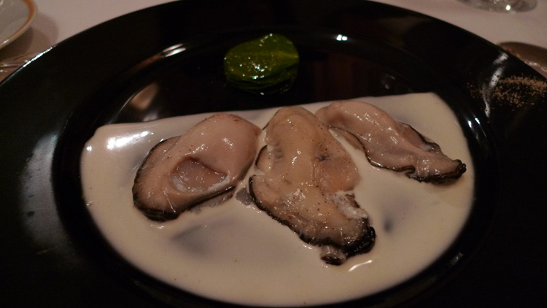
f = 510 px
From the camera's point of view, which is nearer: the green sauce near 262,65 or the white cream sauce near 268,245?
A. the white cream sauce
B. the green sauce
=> A
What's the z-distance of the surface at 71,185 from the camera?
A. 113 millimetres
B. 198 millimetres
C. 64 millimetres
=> B
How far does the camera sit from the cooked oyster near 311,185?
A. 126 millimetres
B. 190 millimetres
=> B
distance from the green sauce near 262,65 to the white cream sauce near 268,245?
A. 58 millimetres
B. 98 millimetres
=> B
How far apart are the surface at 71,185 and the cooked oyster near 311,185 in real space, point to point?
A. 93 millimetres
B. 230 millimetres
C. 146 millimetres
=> A
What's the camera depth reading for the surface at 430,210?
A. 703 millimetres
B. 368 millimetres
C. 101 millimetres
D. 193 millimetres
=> D
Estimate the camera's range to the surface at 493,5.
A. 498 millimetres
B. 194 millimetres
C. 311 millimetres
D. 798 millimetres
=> C
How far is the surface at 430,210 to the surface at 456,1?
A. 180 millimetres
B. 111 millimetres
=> A
